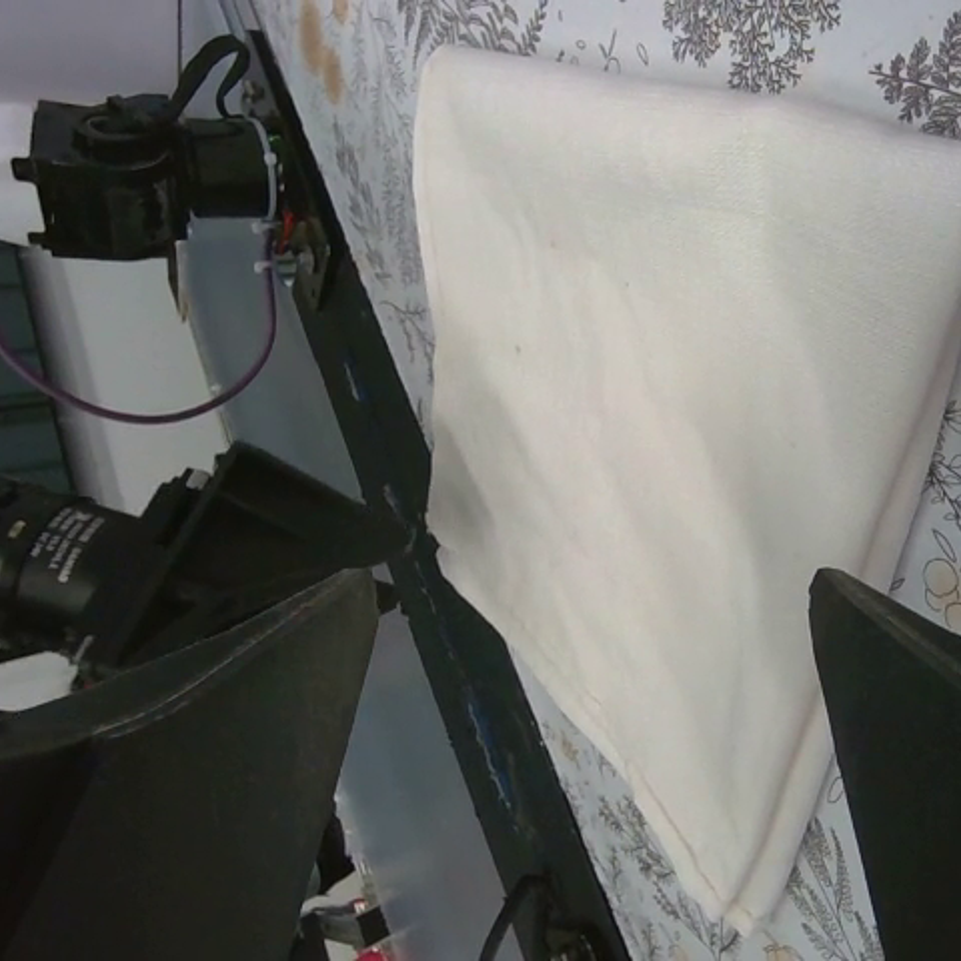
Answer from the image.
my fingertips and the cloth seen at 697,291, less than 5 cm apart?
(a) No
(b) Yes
(a) No
